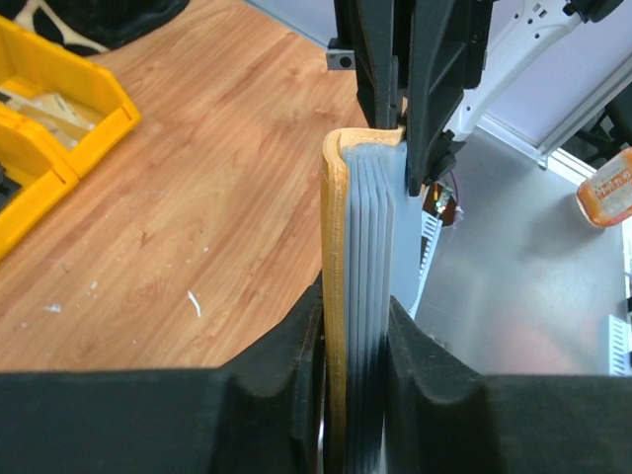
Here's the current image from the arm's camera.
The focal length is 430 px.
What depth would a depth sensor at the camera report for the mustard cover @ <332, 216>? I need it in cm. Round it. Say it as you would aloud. ten centimetres
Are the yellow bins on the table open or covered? The yellow bins are open at the top.
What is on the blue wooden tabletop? The wooden tabletop is brown, not blue; it has yellow bins on it.
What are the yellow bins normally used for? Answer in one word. Storage
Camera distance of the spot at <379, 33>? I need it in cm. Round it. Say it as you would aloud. fifteen centimetres
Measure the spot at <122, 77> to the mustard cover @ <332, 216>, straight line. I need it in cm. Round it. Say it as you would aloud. sixty-five centimetres
